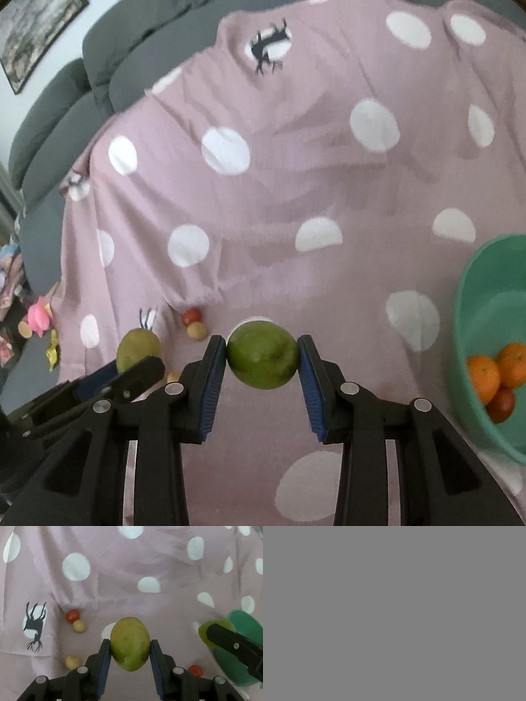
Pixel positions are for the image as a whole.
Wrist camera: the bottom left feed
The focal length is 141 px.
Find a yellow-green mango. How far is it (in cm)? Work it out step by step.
Position in the image: (130, 643)
Opposite edges: (110, 645), (150, 643)
Size in pixels = sqrt((150 - 110)^2 + (645 - 643)^2) = 40 px
True size: about 3.2 cm
Depth = focal length * true size / size in pixels = 141 * 3.2 / 40 = 11.3 cm
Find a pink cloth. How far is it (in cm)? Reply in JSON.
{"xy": [108, 554], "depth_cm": 31.6}
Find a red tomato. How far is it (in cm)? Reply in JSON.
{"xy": [72, 615], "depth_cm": 26.1}
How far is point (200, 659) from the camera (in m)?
0.246
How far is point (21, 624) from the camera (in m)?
0.226
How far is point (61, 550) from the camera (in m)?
0.266
